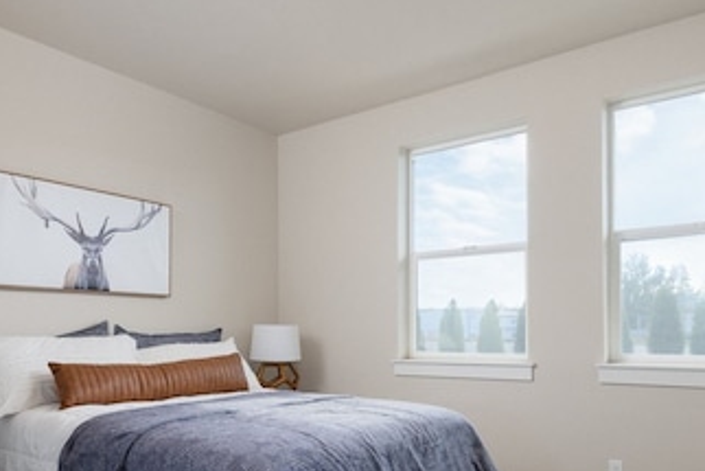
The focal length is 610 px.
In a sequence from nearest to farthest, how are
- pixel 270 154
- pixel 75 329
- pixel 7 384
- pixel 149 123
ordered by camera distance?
pixel 7 384
pixel 75 329
pixel 149 123
pixel 270 154

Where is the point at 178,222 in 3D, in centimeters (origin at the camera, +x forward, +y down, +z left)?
(403, -8, 116)

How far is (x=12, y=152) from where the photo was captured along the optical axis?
3149 mm

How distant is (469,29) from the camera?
11.0 feet

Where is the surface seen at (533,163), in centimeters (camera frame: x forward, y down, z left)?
(369, -39, -102)

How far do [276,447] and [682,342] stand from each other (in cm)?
236

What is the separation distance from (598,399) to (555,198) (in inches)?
44.5

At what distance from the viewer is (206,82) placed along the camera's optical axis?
3908 mm

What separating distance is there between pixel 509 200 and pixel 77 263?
2.57 metres

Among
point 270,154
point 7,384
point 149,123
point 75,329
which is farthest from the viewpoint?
point 270,154

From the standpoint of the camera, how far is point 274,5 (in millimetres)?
3073

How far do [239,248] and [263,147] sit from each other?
2.76 feet

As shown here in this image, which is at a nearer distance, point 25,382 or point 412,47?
point 25,382

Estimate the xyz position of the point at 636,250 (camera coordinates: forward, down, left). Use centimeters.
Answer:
(342, 10, -150)

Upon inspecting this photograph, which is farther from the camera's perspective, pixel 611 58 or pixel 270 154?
pixel 270 154

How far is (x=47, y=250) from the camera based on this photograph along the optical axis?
3215 mm

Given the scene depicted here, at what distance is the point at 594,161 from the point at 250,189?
235 cm

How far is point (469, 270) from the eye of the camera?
3974 millimetres

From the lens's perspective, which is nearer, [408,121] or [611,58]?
[611,58]

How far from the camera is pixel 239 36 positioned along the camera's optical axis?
335 cm

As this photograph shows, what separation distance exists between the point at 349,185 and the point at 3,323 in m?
2.41

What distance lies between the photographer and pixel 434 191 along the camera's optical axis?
4225mm

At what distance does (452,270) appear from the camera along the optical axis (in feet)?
13.3
